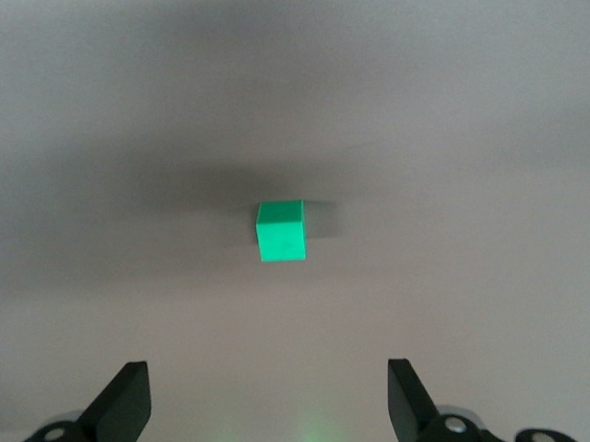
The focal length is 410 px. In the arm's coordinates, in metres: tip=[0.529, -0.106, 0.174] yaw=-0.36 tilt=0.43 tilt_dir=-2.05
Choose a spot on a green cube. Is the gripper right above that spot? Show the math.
Green cube: pixel (281, 231)
Going straight down, the gripper lands at: (292, 176)
Offset right in the picture ≈ -0.006 m
Offset up in the picture ≈ -0.031 m
Picture right, in the arm's axes = (cos(yaw), sin(yaw)) = (cos(-0.36), sin(-0.36)) = (0.936, -0.352)
Picture up, in the arm's axes = (-sin(yaw), cos(yaw)) = (0.352, 0.936)
Move = offset right × picture right + offset up × picture up = -0.006 × (0.936, -0.352) + (-0.031) × (0.352, 0.936) = (-0.017, -0.027) m
New position = tip + move = (0.529, -0.106) + (-0.017, -0.027) = (0.512, -0.133) m
Distance to move = √((-0.017)² + (-0.027)²) = 0.032 m
Lined up (within 0.02 m)? 0.032 ≥ 0.02, so no
